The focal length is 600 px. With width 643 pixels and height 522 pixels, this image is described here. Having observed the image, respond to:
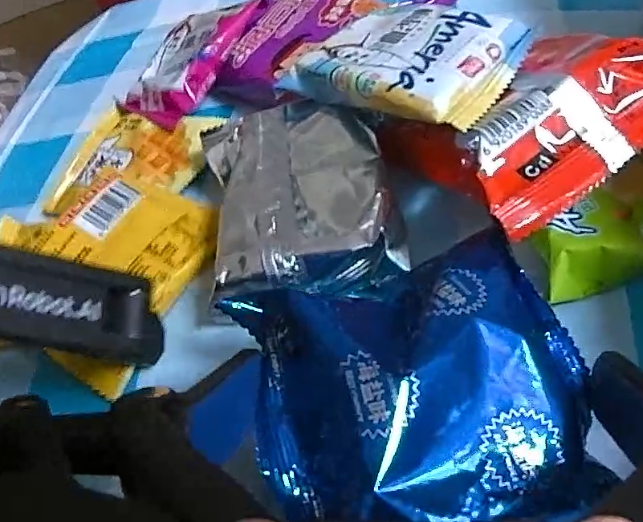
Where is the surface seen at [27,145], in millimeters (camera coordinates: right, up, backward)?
(-185, 67, -334)

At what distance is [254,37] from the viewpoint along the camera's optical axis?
0.907ft

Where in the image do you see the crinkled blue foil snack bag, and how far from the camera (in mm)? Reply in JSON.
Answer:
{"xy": [429, 386], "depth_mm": 111}

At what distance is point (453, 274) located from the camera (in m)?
0.13

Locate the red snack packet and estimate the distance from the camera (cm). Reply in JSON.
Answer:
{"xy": [583, 127], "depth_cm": 15.8}

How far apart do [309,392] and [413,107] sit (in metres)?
0.10

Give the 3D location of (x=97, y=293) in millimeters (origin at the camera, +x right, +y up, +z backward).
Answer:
(-48, -7, -122)

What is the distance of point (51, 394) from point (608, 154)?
212 millimetres

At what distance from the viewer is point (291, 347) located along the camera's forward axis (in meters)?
0.12

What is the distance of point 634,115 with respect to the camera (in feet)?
0.52

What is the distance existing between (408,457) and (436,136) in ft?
0.35

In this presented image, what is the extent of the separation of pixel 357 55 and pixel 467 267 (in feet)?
0.34

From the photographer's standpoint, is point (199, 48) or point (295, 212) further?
point (199, 48)

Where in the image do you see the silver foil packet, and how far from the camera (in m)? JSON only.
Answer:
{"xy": [300, 192], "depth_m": 0.196}

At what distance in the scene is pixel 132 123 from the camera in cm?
27.6

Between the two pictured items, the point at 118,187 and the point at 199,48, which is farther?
the point at 199,48

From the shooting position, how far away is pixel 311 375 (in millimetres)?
119

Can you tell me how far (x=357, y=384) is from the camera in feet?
0.37

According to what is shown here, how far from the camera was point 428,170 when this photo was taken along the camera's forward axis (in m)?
0.19

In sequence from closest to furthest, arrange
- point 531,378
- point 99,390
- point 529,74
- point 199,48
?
point 531,378, point 529,74, point 99,390, point 199,48
